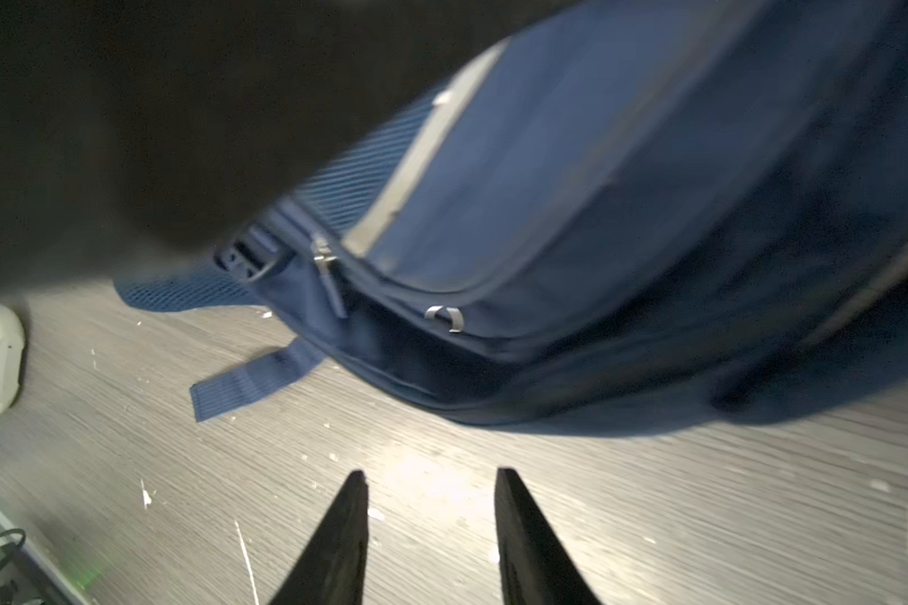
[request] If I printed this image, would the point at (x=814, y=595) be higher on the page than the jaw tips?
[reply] no
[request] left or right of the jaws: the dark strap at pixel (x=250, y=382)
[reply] left
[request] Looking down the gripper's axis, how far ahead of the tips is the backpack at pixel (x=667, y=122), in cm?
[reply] 5.3
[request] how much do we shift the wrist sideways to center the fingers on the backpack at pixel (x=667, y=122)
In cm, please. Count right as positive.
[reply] +6.4
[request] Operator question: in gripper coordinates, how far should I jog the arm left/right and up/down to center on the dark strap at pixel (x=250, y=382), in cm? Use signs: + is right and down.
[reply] [-13.2, +8.9]
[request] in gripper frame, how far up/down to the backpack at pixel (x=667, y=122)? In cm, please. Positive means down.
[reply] -7.5
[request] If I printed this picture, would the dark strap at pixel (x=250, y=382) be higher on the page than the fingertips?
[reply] yes
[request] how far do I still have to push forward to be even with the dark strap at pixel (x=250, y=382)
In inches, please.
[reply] 5.2
